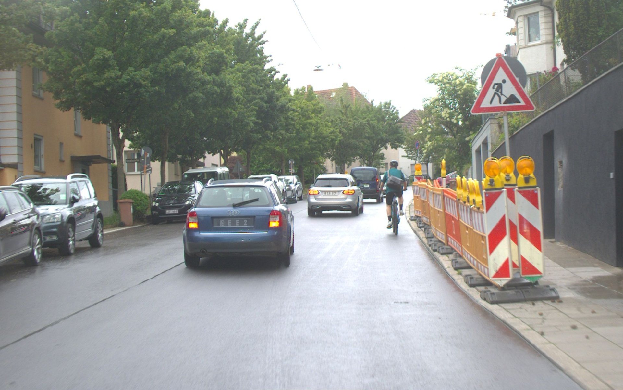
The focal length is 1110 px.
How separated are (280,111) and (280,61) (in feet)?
21.4

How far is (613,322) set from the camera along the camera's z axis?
10.7 meters

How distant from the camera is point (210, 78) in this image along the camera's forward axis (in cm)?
4080

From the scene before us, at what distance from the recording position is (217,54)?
1810 inches

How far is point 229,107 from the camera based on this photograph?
49610 mm

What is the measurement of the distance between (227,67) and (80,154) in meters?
7.03

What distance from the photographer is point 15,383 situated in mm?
8097

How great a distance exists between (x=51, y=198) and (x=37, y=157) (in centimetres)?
1641

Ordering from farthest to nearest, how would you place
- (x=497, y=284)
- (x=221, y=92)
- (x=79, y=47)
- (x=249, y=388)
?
(x=221, y=92), (x=79, y=47), (x=497, y=284), (x=249, y=388)

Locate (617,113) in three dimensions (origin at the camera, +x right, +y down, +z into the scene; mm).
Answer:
(4587, -1140, 16544)

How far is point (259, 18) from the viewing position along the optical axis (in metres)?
61.9

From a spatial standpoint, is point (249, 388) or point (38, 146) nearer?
point (249, 388)

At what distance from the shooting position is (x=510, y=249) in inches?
507

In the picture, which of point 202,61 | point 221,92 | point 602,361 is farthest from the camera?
point 221,92

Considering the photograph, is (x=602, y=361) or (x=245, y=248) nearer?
(x=602, y=361)

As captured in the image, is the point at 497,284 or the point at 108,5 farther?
the point at 108,5

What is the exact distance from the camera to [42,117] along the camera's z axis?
40859 millimetres

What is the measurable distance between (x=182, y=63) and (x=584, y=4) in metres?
13.7

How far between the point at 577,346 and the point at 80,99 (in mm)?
30482

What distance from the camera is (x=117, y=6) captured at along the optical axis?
38.7m

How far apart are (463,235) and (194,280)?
493cm

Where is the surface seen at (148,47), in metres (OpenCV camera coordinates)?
(-5.87, -5.19, 40.53)

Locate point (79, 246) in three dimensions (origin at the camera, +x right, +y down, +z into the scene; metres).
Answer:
(-4.65, 1.11, 22.46)
